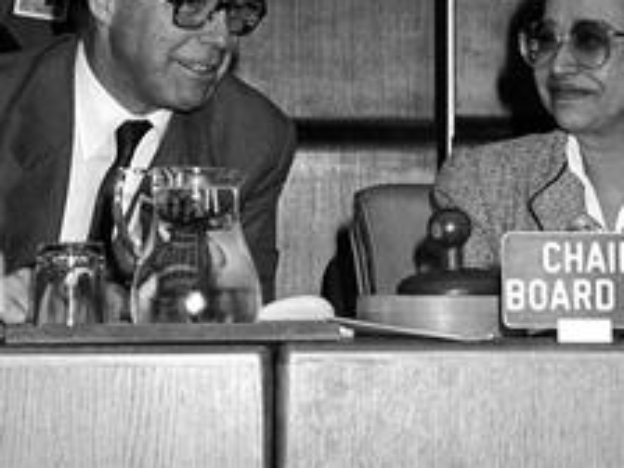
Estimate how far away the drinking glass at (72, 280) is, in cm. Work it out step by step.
Opposite edges: (68, 243), (68, 328)
Physical size ≈ 8.3 cm
Apparent size = 328 − 243 = 85 px
Focal length ≈ 2650 px
Depth = focal length × physical size / apparent size = 2650 × 8.3 / 85 = 258.8 cm
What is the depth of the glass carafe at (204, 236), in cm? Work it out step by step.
Opposite edges: (196, 168), (196, 322)
Physical size ≈ 14.5 cm
Apparent size = 322 − 168 = 154 px
Depth = focal length × physical size / apparent size = 2650 × 14.5 / 154 = 249.5 cm
